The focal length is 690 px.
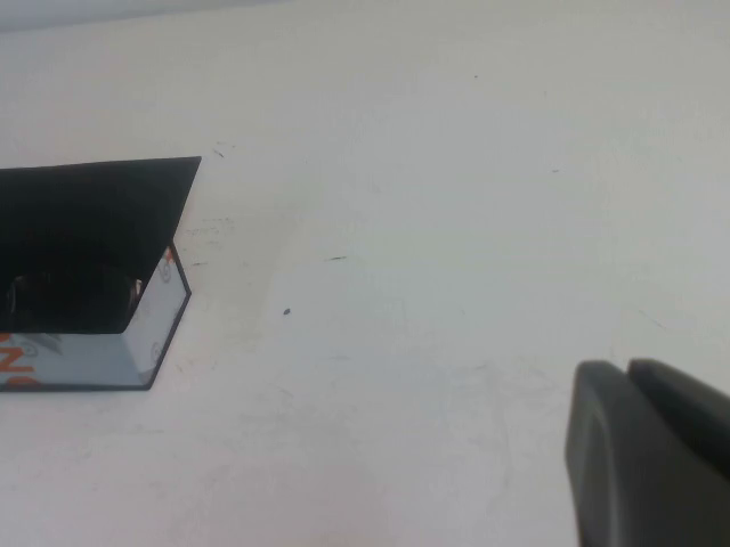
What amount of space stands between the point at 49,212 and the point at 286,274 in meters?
0.13

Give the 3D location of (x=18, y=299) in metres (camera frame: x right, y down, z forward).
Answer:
(-0.158, 0.005, 0.321)

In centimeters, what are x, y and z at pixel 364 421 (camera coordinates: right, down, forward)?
(0.1, 5.6, 28.9)

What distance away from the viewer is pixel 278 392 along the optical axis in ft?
1.01

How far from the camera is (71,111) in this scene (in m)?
0.57

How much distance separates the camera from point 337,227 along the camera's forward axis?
1.324ft

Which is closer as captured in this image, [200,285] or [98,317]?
[98,317]

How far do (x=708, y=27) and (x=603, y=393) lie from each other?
54.7 centimetres

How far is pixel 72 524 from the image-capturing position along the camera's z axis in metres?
0.27

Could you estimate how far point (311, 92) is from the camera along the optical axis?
0.55m

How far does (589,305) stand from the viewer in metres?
0.32

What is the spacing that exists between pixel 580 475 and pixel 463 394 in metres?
0.18

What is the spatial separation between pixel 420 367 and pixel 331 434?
5.1cm

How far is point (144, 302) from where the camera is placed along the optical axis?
0.32 metres

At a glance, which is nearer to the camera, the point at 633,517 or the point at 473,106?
the point at 633,517

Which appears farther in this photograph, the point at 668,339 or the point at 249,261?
the point at 249,261

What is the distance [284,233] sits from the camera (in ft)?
1.33
